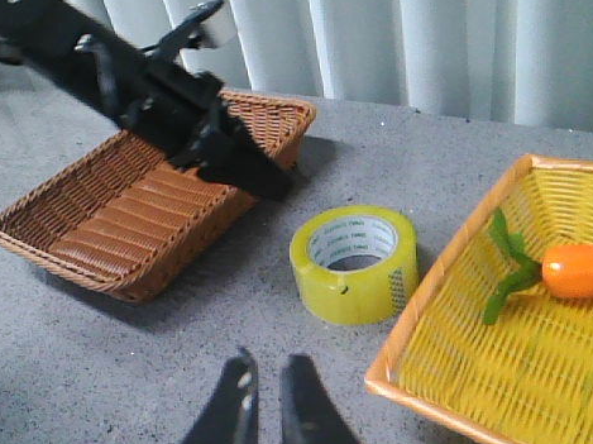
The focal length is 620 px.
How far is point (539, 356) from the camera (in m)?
0.456
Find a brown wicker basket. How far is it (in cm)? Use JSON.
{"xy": [119, 220], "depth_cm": 72.6}
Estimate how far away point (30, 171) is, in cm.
90.9
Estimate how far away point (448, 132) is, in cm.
73.6
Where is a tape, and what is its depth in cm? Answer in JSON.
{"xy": [340, 238], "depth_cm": 59.5}
